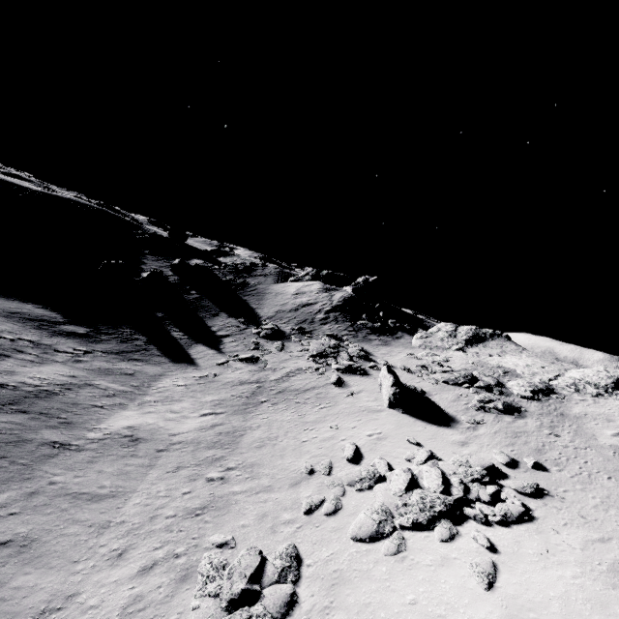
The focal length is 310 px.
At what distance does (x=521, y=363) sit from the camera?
25.5m

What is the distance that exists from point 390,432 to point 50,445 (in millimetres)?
15708

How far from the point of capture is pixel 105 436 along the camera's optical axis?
47.9ft

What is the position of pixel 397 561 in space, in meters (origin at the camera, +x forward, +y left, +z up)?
(9.56, -2.73, -7.78)

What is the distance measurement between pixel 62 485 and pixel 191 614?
7.02 metres

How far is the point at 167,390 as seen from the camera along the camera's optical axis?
20578 millimetres

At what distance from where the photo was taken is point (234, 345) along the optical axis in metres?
28.4

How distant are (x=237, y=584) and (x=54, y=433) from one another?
1080 cm

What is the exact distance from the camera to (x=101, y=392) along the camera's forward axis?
18.0 meters

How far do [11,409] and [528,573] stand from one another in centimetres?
2067

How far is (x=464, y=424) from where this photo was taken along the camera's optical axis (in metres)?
17.1

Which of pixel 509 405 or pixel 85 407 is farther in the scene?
pixel 509 405

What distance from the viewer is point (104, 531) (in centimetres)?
1014

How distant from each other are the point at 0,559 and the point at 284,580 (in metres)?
7.81

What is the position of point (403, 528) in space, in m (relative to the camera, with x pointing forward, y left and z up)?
(10.77, -3.28, -7.62)

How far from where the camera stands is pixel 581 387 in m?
21.2

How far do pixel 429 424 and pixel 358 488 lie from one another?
658cm

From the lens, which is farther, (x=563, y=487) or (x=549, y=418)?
(x=549, y=418)

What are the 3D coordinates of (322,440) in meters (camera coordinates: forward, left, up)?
(16.41, -0.69, -6.95)

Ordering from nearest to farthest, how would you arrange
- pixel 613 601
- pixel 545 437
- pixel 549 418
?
1. pixel 613 601
2. pixel 545 437
3. pixel 549 418

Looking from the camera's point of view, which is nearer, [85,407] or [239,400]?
[85,407]

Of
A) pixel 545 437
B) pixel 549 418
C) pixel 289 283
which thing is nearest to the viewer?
pixel 545 437

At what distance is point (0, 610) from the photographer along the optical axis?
24.2 ft
